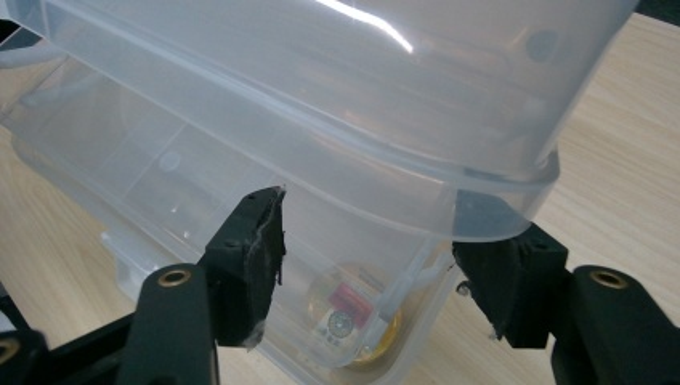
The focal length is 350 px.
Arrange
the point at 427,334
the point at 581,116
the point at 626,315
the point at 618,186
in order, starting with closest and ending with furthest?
the point at 626,315
the point at 427,334
the point at 618,186
the point at 581,116

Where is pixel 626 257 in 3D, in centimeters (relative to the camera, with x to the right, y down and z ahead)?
(21.9, 4.9, 26.3)

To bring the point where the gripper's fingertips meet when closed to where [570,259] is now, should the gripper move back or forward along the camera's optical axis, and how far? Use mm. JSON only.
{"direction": "forward", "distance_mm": 154}

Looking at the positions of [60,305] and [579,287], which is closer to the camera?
[579,287]

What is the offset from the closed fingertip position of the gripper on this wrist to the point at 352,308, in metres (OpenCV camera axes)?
(0.001, 0.081, 0.156)

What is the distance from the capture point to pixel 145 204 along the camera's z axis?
1.097 ft

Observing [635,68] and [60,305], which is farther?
[635,68]

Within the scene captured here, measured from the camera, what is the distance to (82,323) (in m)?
0.293

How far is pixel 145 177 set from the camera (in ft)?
1.137

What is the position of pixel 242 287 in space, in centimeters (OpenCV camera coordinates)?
(-2.1, 2.0, 7.5)

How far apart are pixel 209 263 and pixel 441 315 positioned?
0.746ft

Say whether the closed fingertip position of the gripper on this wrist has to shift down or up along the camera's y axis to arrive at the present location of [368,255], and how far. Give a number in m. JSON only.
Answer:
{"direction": "down", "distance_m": 0.043}

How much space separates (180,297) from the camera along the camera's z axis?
65 mm

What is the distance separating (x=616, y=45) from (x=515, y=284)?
1.283ft

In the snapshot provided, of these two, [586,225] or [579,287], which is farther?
[586,225]

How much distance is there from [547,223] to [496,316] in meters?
0.238

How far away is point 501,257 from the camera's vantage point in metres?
0.082

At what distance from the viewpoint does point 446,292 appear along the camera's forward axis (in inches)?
10.41

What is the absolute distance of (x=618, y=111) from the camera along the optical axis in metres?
0.313

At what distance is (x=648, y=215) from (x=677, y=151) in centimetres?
6.9

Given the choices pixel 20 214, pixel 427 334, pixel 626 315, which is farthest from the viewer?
pixel 20 214

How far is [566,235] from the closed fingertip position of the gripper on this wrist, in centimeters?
23.8

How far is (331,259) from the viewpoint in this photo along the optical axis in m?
0.287

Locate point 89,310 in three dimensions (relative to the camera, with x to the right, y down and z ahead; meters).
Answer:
(-0.215, 0.101, 0.297)

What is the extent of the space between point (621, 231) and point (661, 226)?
29mm

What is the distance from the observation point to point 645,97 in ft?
1.033

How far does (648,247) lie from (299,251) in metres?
0.271
